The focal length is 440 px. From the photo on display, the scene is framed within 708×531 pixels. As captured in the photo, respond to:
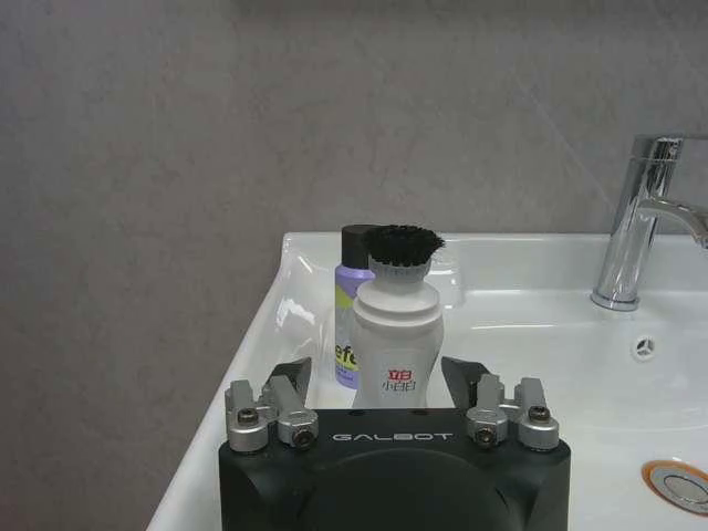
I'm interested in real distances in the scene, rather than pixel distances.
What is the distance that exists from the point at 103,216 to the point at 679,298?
2.356ft

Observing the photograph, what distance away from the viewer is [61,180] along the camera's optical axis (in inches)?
20.31

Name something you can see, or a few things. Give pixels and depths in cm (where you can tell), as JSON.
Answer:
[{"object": "white cleanser", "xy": [395, 331], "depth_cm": 17.7}, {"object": "washbasin", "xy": [521, 321], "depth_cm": 47.4}, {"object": "purple bottle", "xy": [343, 332]}]

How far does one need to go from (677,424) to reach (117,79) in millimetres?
714

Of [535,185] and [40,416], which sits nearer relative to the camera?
[535,185]

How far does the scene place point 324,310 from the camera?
19.12 inches

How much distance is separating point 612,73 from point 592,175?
11.5cm

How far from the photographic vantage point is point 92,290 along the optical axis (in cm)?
56.0

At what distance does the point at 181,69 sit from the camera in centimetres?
48.2

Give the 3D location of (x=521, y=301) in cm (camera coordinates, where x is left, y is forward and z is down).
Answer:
(-19.6, 51.7, 3.5)

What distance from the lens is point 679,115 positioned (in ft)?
1.694

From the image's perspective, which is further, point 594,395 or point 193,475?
point 594,395

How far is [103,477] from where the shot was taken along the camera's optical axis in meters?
0.655

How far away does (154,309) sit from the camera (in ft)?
1.873

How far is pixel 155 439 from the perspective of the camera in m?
0.636

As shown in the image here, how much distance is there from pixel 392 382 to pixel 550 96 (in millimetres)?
455

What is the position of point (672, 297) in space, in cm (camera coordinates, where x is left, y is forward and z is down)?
(-39.4, 54.0, 3.2)

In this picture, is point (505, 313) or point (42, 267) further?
point (42, 267)
